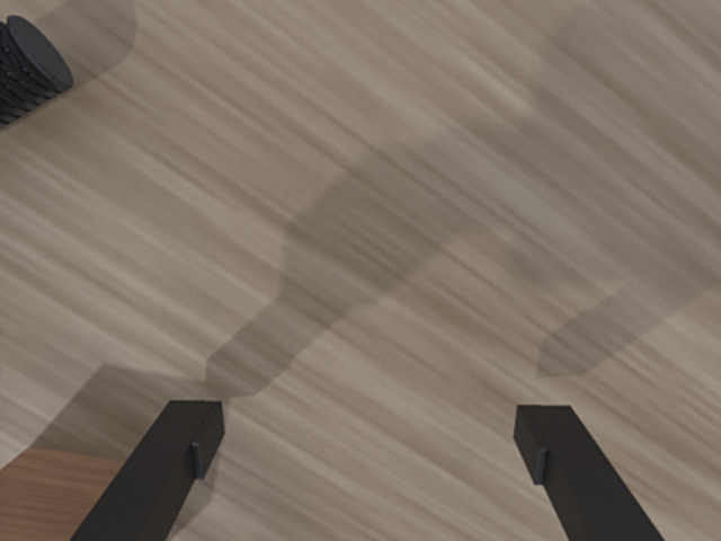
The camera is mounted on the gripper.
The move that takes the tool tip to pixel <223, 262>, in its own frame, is 1.4 inches left, 1.4 inches up and 0.6 inches forward.
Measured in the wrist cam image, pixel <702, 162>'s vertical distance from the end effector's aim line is 2.3 inches up.
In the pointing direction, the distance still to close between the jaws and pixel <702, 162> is 1.1 inches.
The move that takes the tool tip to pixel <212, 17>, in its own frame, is 1.4 inches left, 3.6 inches up and 1.0 inches forward.
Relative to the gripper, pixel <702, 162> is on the right.
